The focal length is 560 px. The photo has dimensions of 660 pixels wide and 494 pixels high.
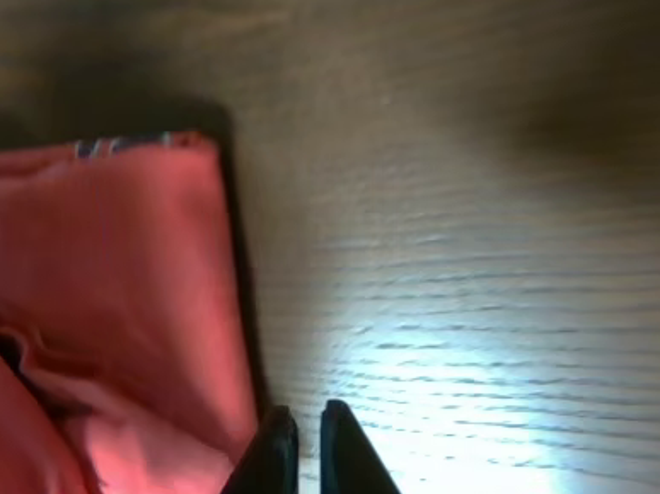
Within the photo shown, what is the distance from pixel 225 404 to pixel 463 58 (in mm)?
134

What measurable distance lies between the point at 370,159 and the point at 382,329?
55 mm

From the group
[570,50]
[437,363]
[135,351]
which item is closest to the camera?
[570,50]

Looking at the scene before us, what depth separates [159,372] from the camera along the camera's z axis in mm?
193

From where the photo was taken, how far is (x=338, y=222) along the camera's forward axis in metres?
0.180

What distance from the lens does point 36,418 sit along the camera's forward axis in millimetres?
186

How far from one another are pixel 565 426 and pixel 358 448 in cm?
11.0

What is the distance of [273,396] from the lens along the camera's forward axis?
0.199 meters

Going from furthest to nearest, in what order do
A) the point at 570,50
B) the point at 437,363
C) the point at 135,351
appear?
the point at 135,351 → the point at 437,363 → the point at 570,50

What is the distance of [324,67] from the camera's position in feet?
0.572

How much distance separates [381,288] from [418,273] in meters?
0.013

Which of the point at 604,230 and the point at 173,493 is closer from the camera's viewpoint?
the point at 604,230

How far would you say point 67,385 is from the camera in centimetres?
19.7

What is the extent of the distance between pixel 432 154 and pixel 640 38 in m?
0.059

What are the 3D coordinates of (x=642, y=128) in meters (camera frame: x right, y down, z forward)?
(0.080, -0.031, 0.145)

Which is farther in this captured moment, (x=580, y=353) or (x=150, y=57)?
(x=150, y=57)

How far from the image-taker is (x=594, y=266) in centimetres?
15.4

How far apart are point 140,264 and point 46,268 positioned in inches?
1.65

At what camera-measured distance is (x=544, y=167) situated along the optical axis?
0.155 metres

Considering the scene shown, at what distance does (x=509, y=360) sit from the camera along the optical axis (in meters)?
0.166

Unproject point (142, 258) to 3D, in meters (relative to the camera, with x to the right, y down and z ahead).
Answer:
(-0.064, 0.004, 0.186)

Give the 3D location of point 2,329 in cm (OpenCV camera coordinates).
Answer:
(-12.7, 3.2, 20.7)

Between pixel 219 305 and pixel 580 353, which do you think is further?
pixel 219 305
